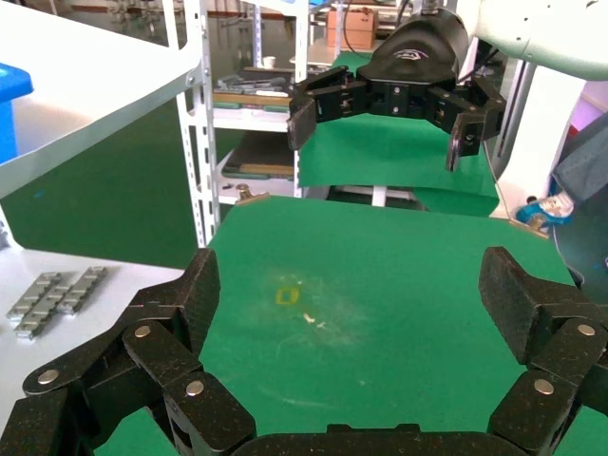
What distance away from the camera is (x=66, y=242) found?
6.850ft

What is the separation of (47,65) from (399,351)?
548mm

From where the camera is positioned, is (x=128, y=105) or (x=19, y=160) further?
(x=128, y=105)

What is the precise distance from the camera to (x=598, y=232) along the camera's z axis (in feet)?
7.65

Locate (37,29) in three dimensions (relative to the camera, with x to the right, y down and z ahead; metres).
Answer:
(-0.336, -0.250, 0.533)

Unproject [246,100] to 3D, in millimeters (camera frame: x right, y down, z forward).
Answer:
(-234, -525, 1713)

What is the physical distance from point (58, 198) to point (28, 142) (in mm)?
2363

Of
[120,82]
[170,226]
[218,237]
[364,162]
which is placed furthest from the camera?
[170,226]

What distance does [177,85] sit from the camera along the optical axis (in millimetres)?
576

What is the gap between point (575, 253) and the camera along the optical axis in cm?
216.2

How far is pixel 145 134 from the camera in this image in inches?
128.41

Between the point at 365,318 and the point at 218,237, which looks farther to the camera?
the point at 218,237

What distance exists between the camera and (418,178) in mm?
1620

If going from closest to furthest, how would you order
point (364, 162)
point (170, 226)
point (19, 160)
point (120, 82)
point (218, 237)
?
point (19, 160) < point (120, 82) < point (218, 237) < point (364, 162) < point (170, 226)

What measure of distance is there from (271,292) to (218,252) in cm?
13.4

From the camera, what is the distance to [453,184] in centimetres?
152.0

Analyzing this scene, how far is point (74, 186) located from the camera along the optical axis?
255.0 cm

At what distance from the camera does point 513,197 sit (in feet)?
6.60

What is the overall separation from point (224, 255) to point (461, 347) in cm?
38.2

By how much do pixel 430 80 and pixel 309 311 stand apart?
13.78 inches

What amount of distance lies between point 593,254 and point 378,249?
2046 mm

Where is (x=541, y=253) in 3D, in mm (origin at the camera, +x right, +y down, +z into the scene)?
(417, 44, 709)

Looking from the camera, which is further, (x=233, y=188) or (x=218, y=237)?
(x=233, y=188)
